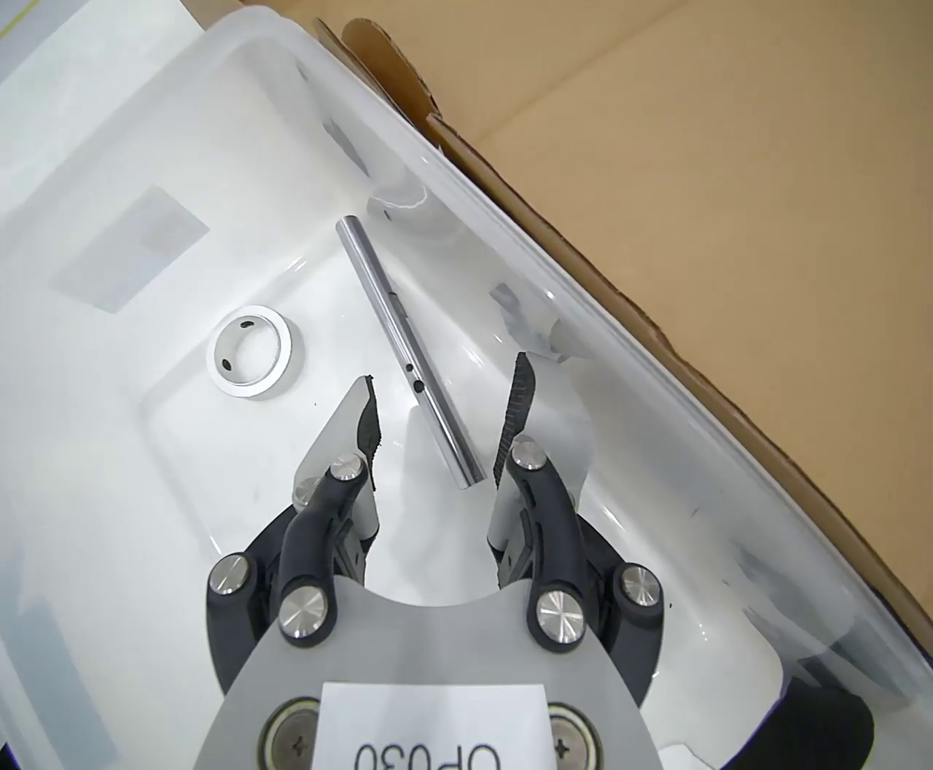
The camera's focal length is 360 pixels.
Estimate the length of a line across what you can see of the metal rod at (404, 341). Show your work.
Actual size ~ 15.6 cm
Opposite edges: (346, 217), (472, 484)
Size in the image = sqrt((472 - 346)**2 + (484 - 217)**2) = 295 px
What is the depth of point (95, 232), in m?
0.136
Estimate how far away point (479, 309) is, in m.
0.167
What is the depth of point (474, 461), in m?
0.169
